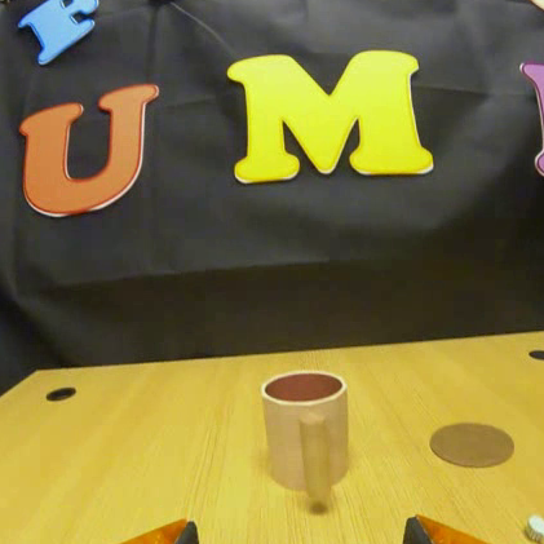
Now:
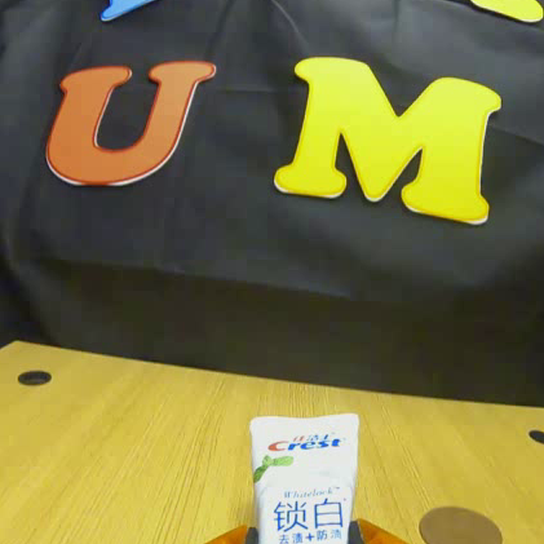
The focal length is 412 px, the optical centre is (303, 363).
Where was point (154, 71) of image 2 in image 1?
[103, 101]
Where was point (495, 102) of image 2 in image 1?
[413, 64]
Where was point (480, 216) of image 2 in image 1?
[426, 165]
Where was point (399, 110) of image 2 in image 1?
[329, 89]
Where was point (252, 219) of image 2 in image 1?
[223, 212]
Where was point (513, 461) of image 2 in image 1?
[517, 380]
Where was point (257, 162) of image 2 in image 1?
[216, 162]
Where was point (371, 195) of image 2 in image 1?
[323, 169]
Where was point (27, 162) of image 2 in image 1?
[9, 205]
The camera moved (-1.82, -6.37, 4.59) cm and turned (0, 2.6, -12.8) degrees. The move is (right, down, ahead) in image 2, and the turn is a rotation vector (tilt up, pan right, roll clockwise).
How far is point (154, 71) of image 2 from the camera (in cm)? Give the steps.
Match in image 1: (103, 101)
Lens distortion: too large to triangulate
Depth ~ 48.8 cm
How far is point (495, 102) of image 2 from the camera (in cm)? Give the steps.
Match in image 1: (413, 64)
Lens distortion: too large to triangulate
Depth ~ 50.5 cm
